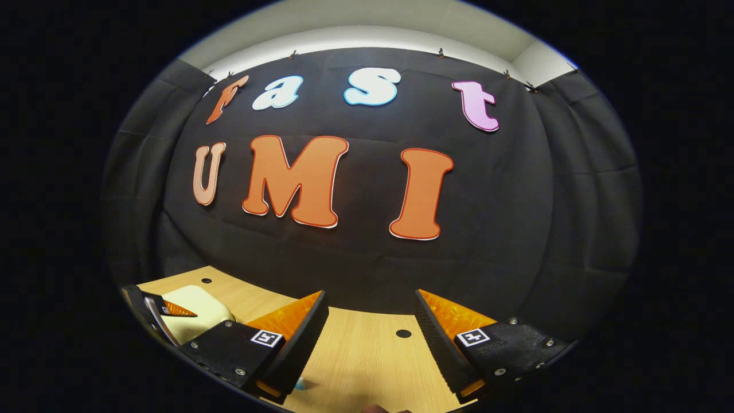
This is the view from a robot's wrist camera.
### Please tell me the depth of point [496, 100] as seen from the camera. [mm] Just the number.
493

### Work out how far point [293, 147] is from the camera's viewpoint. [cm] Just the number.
53.2

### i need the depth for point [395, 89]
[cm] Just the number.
51.5

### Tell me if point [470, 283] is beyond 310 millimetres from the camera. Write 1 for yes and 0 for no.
1

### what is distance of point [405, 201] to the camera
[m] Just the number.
0.522

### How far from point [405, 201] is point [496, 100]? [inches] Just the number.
26.4

